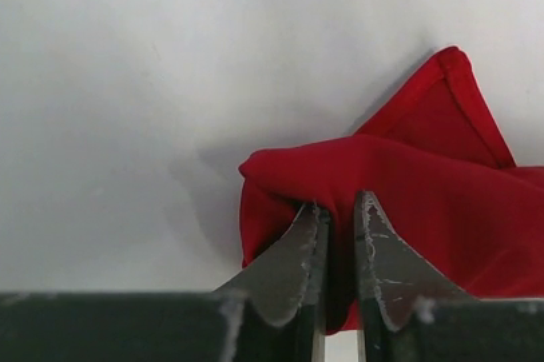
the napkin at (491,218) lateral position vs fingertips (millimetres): 55 to the right
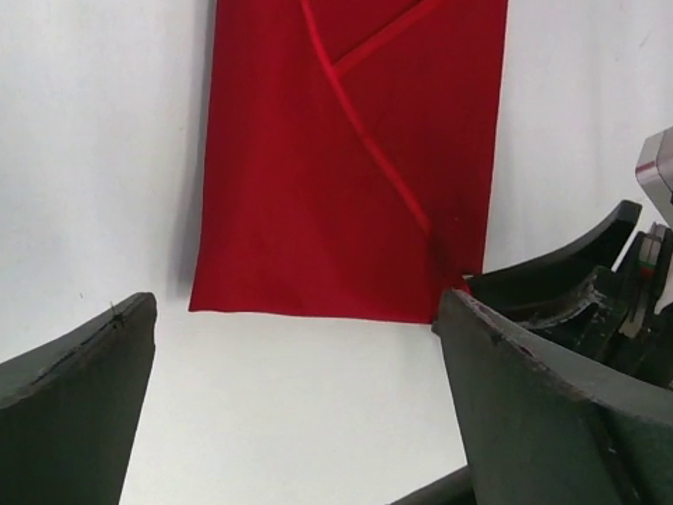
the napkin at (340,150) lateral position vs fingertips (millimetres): 24 to the right
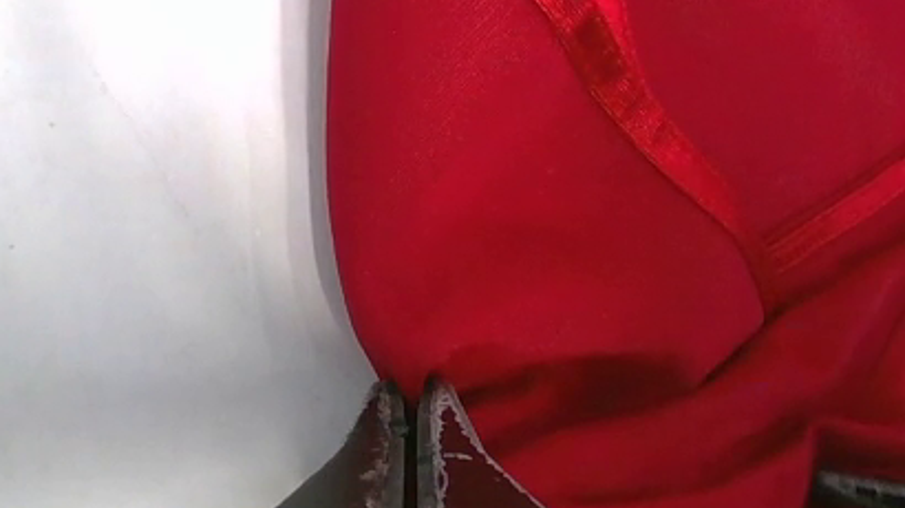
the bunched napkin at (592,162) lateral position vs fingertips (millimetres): 30 to the right
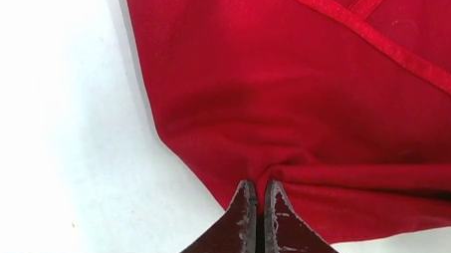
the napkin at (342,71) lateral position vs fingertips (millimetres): 38 to the right
